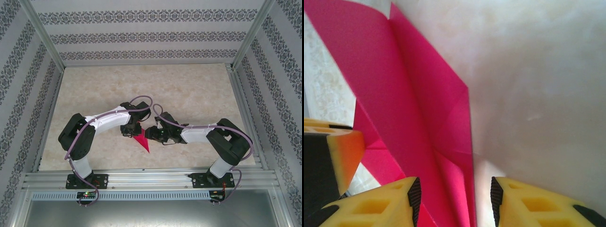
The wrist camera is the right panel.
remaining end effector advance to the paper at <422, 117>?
The fingertips would draw level with the paper at <422, 117> after a forward move of 4.7 centimetres.
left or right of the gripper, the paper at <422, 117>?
In this image, the paper at <422, 117> sits on the gripper's left.
